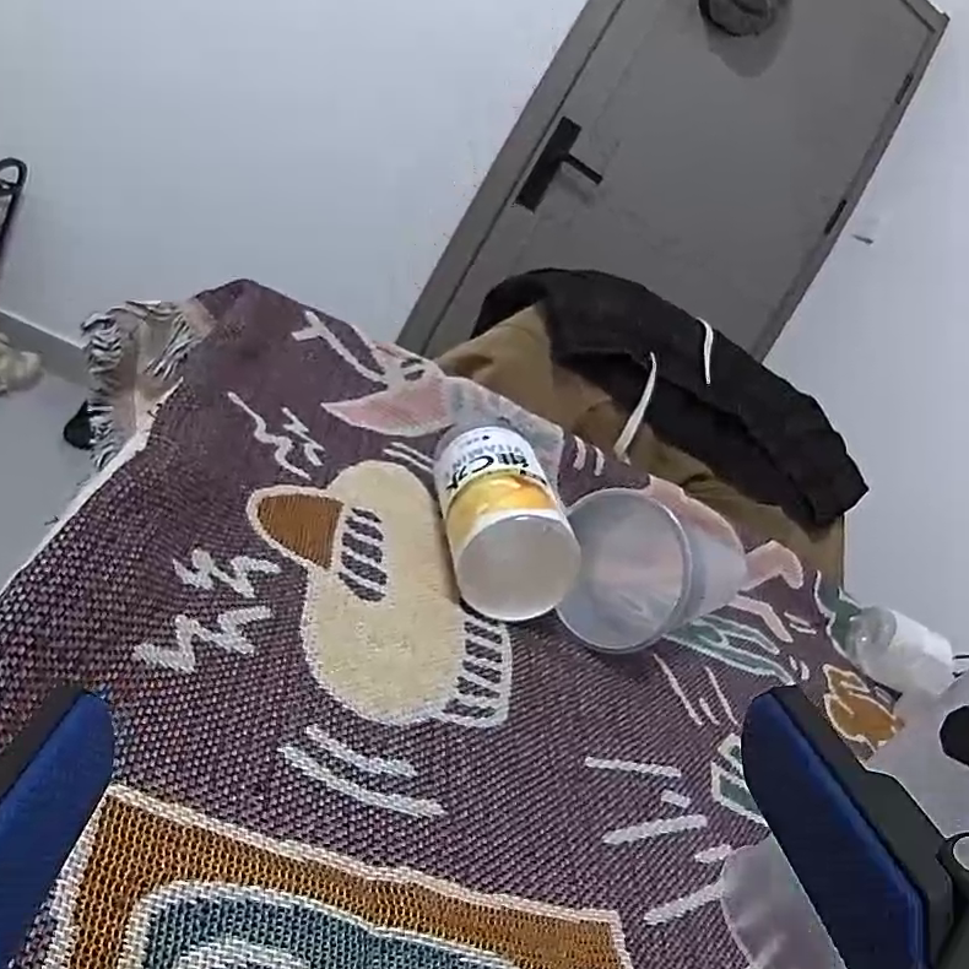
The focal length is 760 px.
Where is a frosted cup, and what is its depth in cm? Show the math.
Pixel: (658, 567)
Endpoints: (646, 647), (662, 494)
Size in the image = sqrt((662 - 646)^2 + (647 - 494)^2) = 154 px
Physical size ≈ 8.1 cm
Depth = focal length * physical size / size in the image = 760 * 8.1 / 154 = 40.0 cm
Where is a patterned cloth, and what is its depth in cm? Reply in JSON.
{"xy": [385, 926], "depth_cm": 19.2}
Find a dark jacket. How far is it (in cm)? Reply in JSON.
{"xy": [746, 422], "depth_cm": 82.6}
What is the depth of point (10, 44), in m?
1.420
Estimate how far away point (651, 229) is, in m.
1.739
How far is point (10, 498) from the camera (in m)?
1.320
